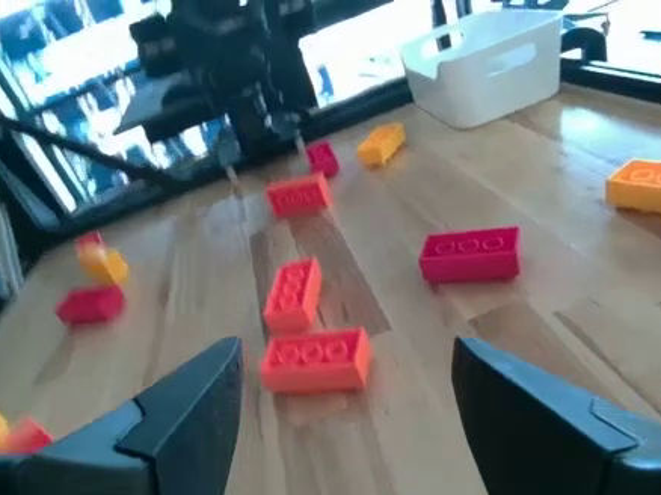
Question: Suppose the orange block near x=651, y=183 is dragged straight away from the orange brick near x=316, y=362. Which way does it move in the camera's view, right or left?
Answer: right

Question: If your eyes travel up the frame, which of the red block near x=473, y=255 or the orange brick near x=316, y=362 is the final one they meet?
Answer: the red block

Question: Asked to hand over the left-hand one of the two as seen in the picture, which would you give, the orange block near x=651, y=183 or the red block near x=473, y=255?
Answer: the red block

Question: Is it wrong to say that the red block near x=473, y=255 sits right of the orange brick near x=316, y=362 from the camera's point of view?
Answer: no

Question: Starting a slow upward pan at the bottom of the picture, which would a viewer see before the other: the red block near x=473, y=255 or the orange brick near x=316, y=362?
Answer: the orange brick

